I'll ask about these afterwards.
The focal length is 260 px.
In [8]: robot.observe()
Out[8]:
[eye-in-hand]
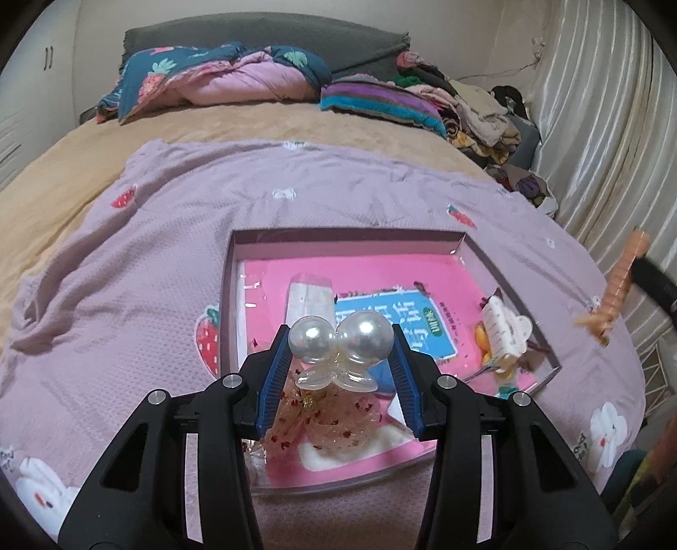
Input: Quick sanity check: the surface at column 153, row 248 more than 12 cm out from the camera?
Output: Yep.
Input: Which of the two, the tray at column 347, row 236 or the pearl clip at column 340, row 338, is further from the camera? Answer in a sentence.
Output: The tray is farther.
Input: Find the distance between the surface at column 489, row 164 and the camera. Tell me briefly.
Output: Around 148.3 cm.
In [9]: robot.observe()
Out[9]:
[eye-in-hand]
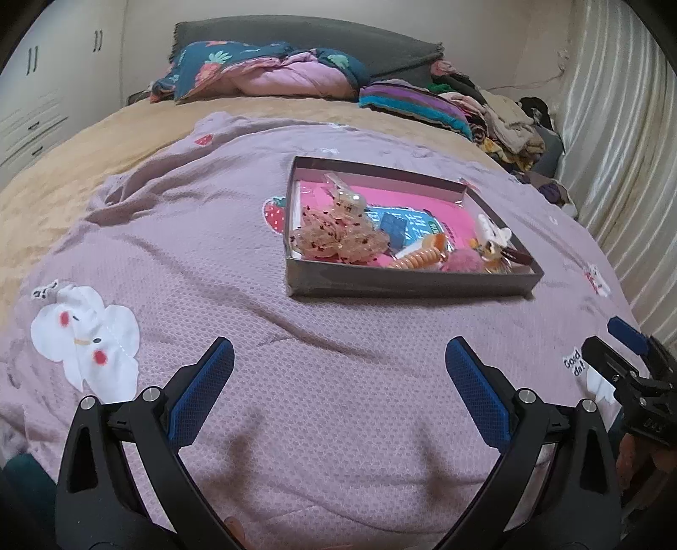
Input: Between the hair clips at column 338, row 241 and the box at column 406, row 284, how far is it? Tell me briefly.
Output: approx 6.9 cm
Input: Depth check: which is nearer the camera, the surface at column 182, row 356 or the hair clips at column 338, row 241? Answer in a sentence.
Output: The surface at column 182, row 356 is in front.
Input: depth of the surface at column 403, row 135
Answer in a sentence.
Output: The surface at column 403, row 135 sits about 74.1 cm away.
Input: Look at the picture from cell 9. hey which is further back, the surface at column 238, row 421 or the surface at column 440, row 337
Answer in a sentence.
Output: The surface at column 440, row 337 is deeper.
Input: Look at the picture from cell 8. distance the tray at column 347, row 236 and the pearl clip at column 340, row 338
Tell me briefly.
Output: About 19.4 cm apart.
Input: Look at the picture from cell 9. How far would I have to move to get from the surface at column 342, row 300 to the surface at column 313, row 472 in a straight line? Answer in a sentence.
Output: It's about 13.8 cm.
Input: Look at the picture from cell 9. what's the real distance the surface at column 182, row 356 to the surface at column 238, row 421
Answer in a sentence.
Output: The distance is about 6.4 cm.
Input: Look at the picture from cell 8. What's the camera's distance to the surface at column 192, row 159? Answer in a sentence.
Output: Its depth is about 37.5 cm.
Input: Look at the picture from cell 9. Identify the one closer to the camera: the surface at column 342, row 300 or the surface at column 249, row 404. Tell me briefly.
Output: Going with the surface at column 249, row 404.
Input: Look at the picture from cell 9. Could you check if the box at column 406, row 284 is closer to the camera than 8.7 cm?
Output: Nope.
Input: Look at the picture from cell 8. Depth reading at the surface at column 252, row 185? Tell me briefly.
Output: 35.9 cm, roughly.
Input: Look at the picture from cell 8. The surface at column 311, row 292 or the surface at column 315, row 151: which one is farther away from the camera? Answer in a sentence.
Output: The surface at column 315, row 151 sits farther back.
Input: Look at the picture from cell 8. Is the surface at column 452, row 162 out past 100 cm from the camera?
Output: Nope.
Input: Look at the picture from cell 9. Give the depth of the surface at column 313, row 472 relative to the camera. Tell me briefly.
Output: 11.7 cm from the camera.
